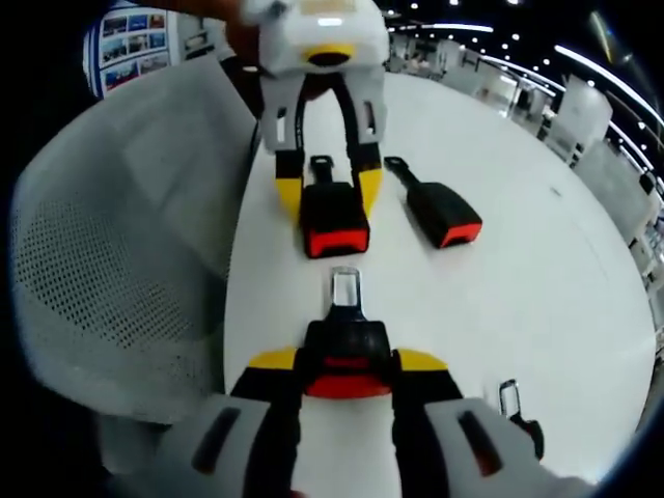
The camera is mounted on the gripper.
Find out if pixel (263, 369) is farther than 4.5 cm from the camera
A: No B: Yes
B

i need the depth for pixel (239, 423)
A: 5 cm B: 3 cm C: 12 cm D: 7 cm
A

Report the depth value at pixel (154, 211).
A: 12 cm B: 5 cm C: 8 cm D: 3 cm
A

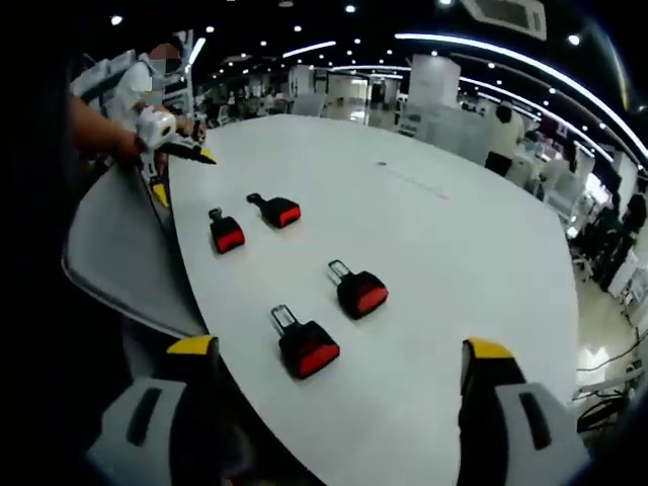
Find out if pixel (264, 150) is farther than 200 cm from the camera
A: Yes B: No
B

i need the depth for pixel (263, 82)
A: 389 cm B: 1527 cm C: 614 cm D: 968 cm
A

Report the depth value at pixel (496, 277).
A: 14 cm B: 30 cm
B

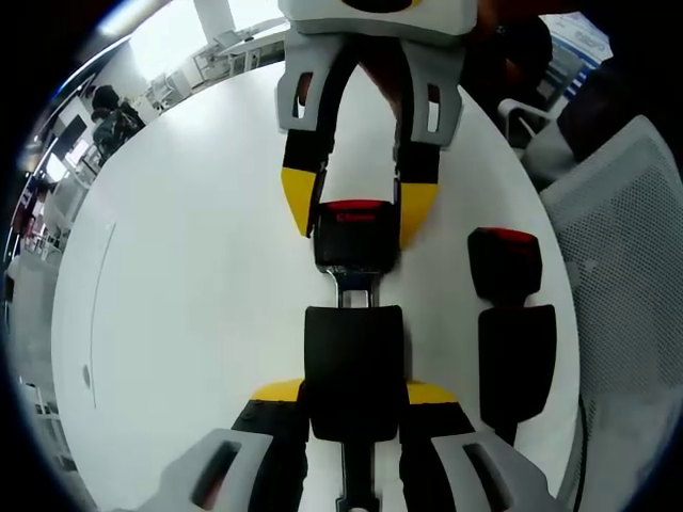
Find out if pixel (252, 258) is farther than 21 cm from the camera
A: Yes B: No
B

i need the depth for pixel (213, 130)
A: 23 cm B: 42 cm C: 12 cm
A

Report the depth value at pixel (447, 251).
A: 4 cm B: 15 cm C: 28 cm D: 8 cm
B

